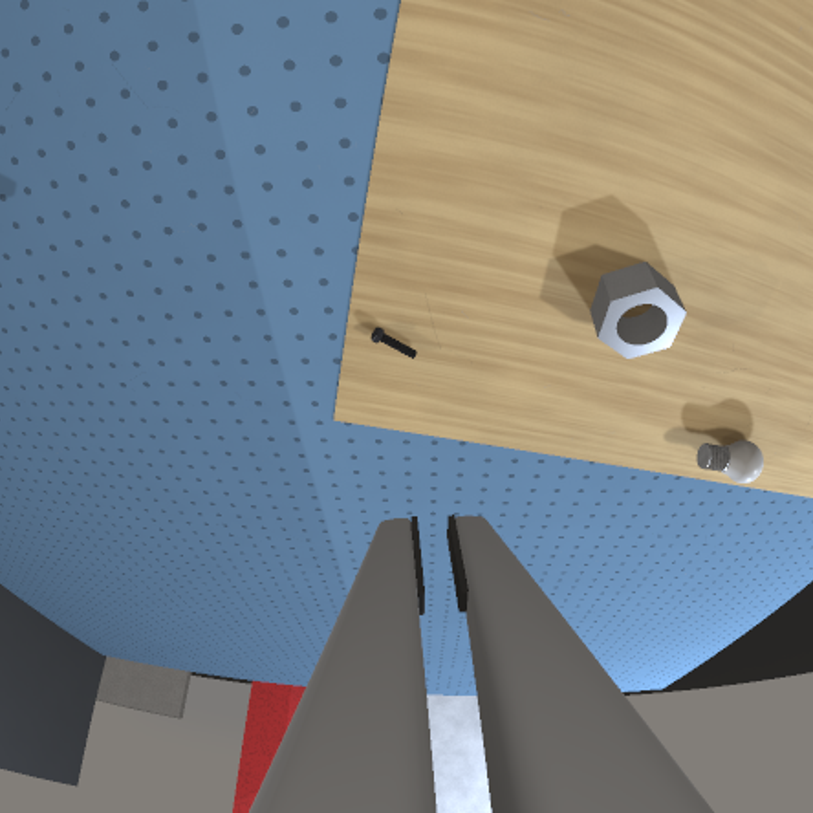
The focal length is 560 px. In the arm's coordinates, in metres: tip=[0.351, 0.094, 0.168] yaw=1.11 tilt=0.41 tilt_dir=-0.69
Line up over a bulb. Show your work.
Bulb: at (733, 460)
Going straight down, the gripper lands at: (437, 244)
Offset right in the picture: about 0.164 m
Offset up in the picture: about -0.102 m
Picture right, in the arm's axes = (cos(yaw), sin(yaw)) = (cos(1.11), sin(1.11)) = (0.445, 0.896)
Picture up, in the arm's axes = (-sin(yaw), cos(yaw)) = (-0.896, 0.445)
Move = offset right * picture right + offset up * picture up = 0.164 * (0.445, 0.896) + (-0.102) * (-0.896, 0.445) = (0.164, 0.102) m
Goal = tip + move = (0.351, 0.094) + (0.164, 0.102) = (0.515, 0.196) m
Length of the move = sqrt(0.164^2 + 0.102^2) = 0.193 m
Lined up before the move (within 0.02 m)? 0.193 >= 0.02, so no
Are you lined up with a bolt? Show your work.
Bolt: at (392, 343)
Going straight down, the gripper lands at: (437, 244)
Offset right in the picture: about -0.017 m
Offset up in the picture: about -0.046 m
Picture right, in the arm's axes = (cos(yaw), sin(yaw)) = (cos(1.11), sin(1.11)) = (0.445, 0.896)
Picture up, in the arm's axes = (-sin(yaw), cos(yaw)) = (-0.896, 0.445)
Move = offset right * picture right + offset up * picture up = -0.017 * (0.445, 0.896) + (-0.046) * (-0.896, 0.445) = (0.034, -0.036) m
Goal = tip + move = (0.351, 0.094) + (0.034, -0.036) = (0.385, 0.058) m
Length of the move = sqrt(0.034^2 + (-0.036)^2) = 0.050 m
Lined up (within 0.02 m)? 0.050 >= 0.02, so no
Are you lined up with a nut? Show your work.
Nut: at (639, 326)
Going straight down, the gripper lands at: (437, 244)
Offset right in the picture: about 0.085 m
Offset up in the picture: about -0.027 m
Picture right, in the arm's axes = (cos(yaw), sin(yaw)) = (cos(1.11), sin(1.11)) = (0.445, 0.896)
Picture up, in the arm's axes = (-sin(yaw), cos(yaw)) = (-0.896, 0.445)
Move = offset right * picture right + offset up * picture up = 0.085 * (0.445, 0.896) + (-0.027) * (-0.896, 0.445) = (0.062, 0.064) m
Goal = tip + move = (0.351, 0.094) + (0.062, 0.064) = (0.413, 0.158) m
Length of the move = sqrt(0.062^2 + 0.064^2) = 0.089 m
Lined up (within 0.02 m)? 0.089 >= 0.02, so no
